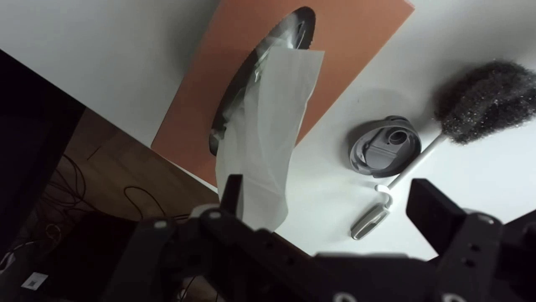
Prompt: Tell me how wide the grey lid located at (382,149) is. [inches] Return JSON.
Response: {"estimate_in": 3.6}

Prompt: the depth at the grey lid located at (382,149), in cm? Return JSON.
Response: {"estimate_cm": 38.4}

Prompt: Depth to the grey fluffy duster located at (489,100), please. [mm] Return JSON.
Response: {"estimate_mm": 295}

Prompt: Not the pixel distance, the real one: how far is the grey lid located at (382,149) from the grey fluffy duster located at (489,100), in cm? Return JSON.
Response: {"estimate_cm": 12.1}

